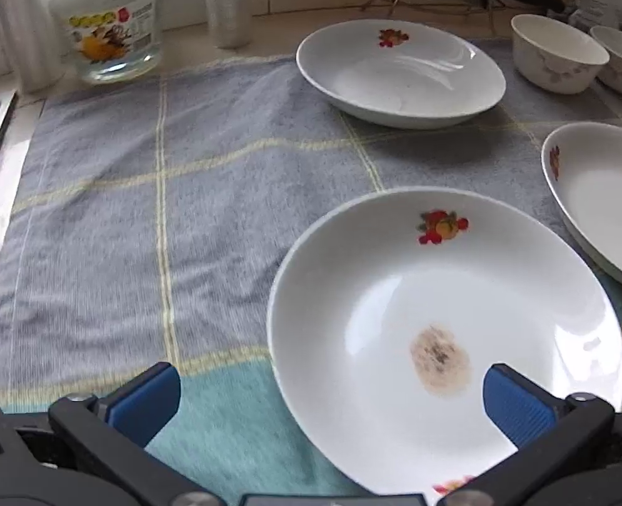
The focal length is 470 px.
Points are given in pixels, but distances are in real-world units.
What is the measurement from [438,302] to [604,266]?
0.114 metres

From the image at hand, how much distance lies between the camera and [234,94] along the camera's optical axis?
0.381 metres

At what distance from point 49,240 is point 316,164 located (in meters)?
0.191

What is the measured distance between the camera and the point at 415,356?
22.5cm

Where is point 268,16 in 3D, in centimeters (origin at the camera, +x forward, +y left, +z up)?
(51.0, 5.4, 28.4)

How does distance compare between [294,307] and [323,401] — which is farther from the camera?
[294,307]

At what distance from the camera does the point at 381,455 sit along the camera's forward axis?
18.3 cm

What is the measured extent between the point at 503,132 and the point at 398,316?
0.711 feet

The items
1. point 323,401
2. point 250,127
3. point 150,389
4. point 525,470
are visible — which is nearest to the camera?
point 525,470

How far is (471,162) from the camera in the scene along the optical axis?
334mm

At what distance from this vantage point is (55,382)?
0.213 metres

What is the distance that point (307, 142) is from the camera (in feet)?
1.118

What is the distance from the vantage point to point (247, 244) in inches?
10.77

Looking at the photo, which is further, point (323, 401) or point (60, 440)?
point (323, 401)

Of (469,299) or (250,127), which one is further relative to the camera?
(250,127)

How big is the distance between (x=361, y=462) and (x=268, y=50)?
40.4 cm

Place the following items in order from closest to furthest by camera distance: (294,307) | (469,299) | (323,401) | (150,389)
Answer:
1. (150,389)
2. (323,401)
3. (294,307)
4. (469,299)

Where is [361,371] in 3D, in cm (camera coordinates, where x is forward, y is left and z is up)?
(21.8, -2.4, -5.7)

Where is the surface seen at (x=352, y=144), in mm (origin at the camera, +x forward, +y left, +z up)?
(343, -31, 81)

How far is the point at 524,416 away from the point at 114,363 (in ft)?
0.645

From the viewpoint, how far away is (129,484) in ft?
0.214

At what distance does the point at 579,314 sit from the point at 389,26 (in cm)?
33.9

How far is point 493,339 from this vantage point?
0.232 meters
